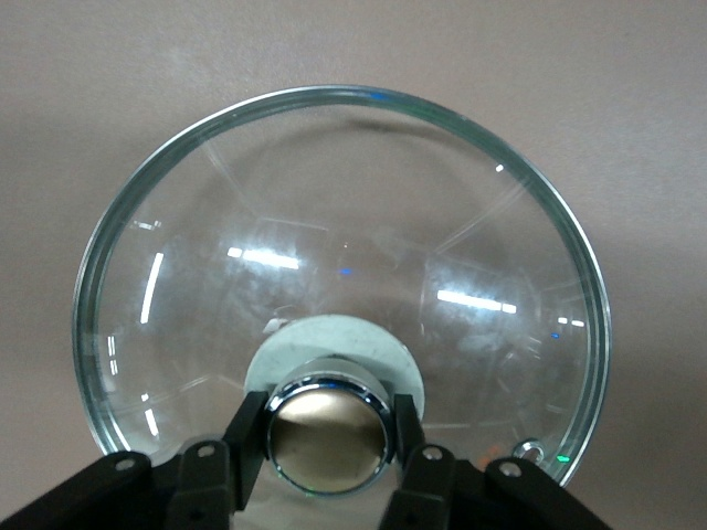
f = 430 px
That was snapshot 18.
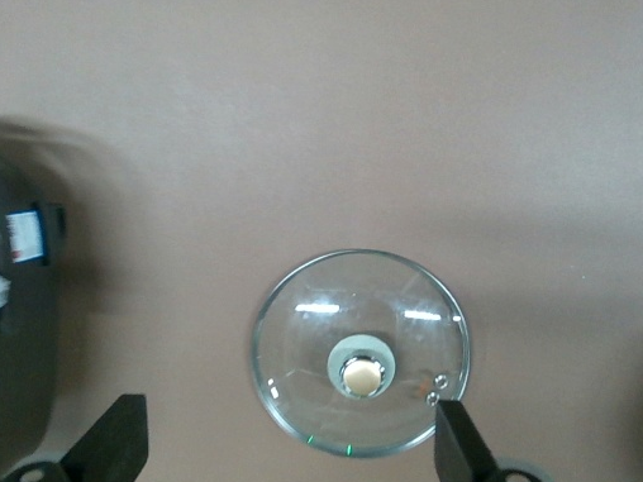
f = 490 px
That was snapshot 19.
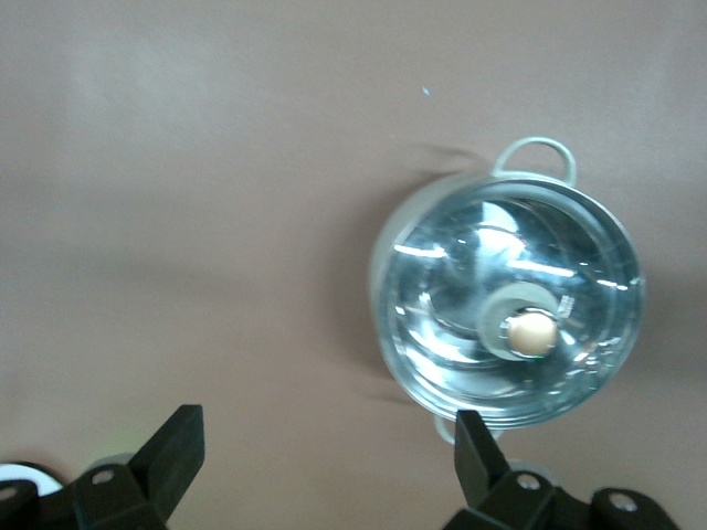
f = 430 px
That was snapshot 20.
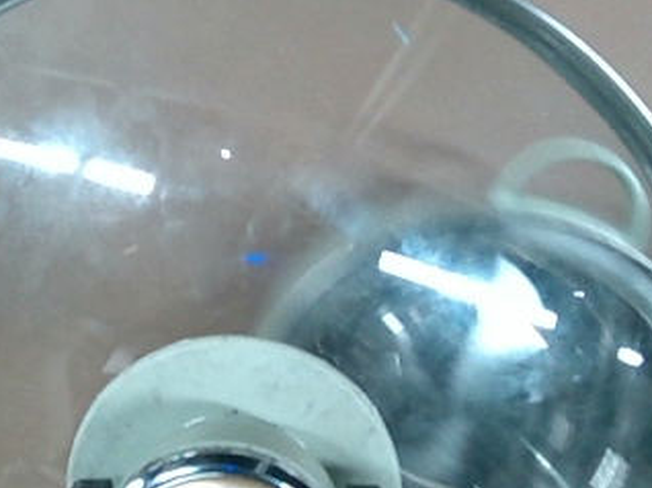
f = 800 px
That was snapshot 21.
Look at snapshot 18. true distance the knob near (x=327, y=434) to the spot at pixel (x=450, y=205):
12.8cm.
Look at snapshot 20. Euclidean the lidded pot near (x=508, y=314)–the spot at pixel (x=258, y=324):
31.6cm.
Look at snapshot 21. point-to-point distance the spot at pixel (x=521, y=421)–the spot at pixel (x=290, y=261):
7.6cm.
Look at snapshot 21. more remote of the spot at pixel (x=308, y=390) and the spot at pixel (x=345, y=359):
The spot at pixel (x=345, y=359).
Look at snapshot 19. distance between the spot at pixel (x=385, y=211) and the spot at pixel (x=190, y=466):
37.3cm.
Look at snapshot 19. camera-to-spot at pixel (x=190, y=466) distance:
57.3cm.
